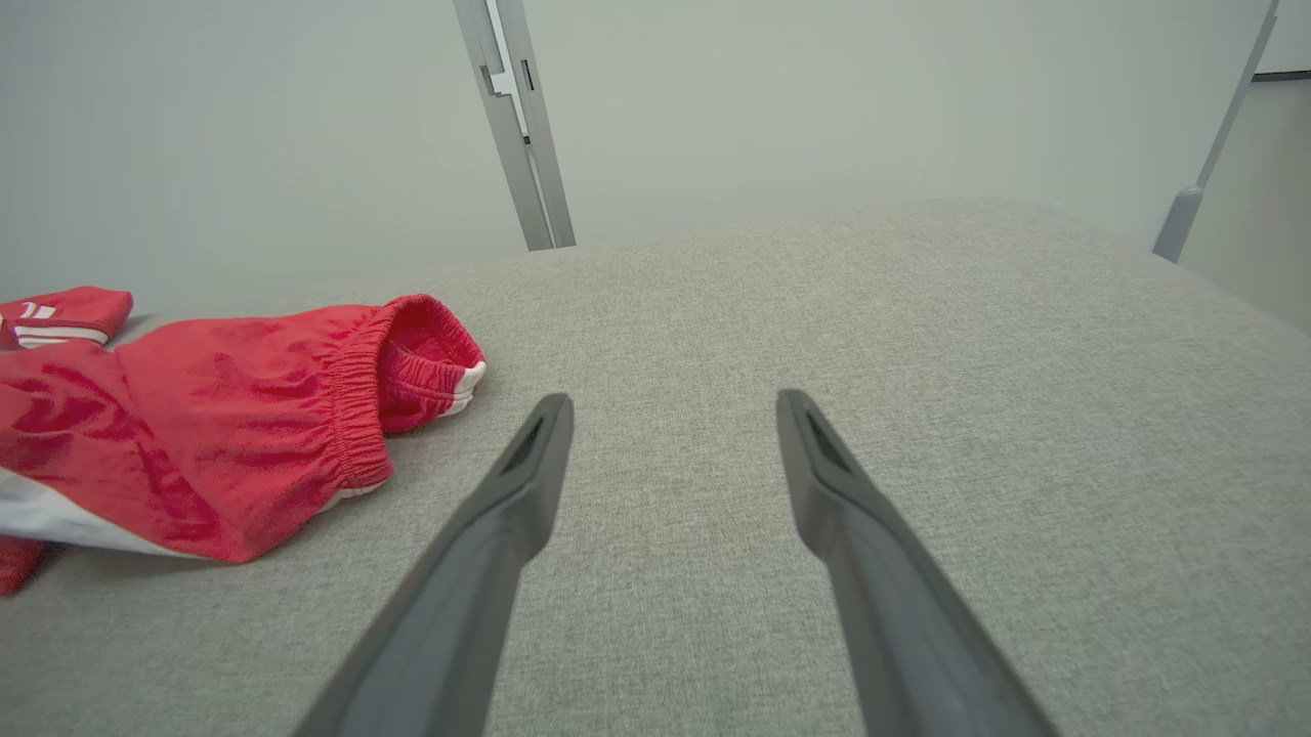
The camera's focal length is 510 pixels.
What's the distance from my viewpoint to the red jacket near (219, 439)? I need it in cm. 21.3 centimeters
